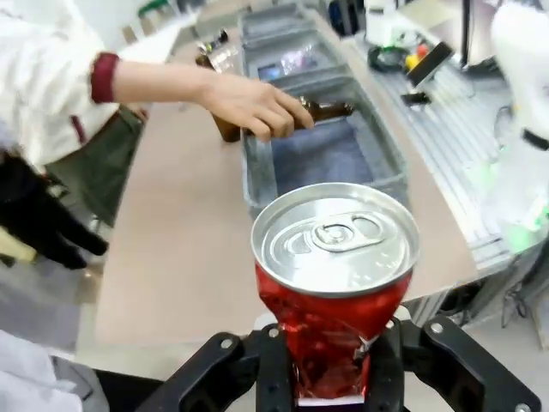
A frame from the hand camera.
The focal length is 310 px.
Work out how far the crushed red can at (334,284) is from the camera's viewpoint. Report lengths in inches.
3.1 in

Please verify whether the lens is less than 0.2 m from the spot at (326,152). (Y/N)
N

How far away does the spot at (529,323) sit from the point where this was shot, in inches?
35.0 in

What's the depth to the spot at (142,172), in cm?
63.3 cm

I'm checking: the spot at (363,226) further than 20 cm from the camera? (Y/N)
N

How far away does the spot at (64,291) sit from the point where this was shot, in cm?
160.2 cm

